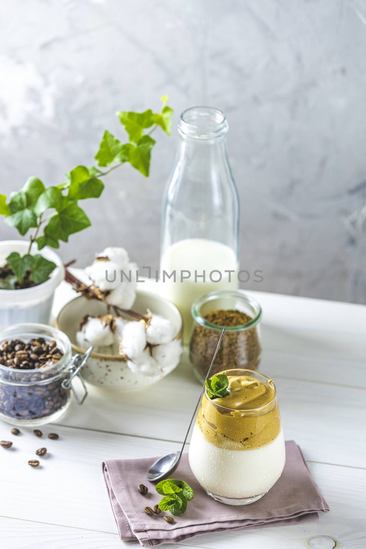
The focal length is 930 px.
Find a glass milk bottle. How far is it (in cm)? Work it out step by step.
Location: (200, 215)
Edge pixels: (186, 342), (204, 106)
Size in the image = √((204 - 186)² + (342 - 106)²) = 237 px
Actual size ≈ 26.3 cm
Depth = focal length · actual size / size in the image = 930 · 26.3 / 237 = 103.2 cm
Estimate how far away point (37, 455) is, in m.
0.890
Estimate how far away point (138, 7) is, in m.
1.323
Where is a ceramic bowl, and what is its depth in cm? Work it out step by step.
Location: (115, 363)
Edge pixels: (71, 343), (181, 337)
Size in the image = √((181 - 71)² + (343 - 337)²) = 110 px
Actual size ≈ 11.6 cm
Depth = focal length · actual size / size in the image = 930 · 11.6 / 110 = 98.1 cm
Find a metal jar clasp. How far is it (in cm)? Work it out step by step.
Location: (75, 372)
Edge pixels: (77, 403), (89, 347)
Size in the image = √((89 - 77)² + (403 - 347)²) = 57 px
Actual size ≈ 5.8 cm
Depth = focal length · actual size / size in the image = 930 · 5.8 / 57 = 94.6 cm
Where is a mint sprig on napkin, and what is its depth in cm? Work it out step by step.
Location: (174, 495)
Edge pixels: (165, 479), (183, 512)
Size in the image = √((183 - 165)² + (512 - 479)²) = 38 px
Actual size ≈ 3.4 cm
Depth = focal length · actual size / size in the image = 930 · 3.4 / 38 = 83.2 cm
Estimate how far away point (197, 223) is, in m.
1.036
